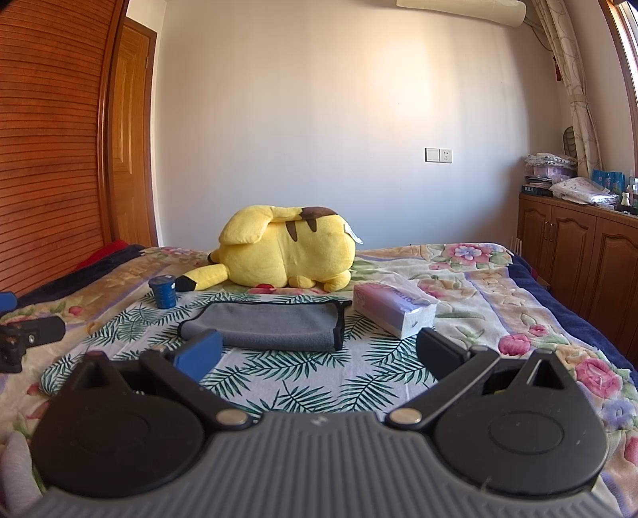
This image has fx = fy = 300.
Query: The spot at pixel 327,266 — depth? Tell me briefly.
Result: Estimated at 0.78 metres.
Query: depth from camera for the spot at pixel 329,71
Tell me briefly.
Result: It's roughly 1.54 metres from the lens.
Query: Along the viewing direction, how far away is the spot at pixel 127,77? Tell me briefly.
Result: 1.37 metres or so.
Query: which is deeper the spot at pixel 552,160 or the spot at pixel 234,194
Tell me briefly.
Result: The spot at pixel 234,194 is deeper.
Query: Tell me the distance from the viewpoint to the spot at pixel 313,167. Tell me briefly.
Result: Depth: 1.74 metres.
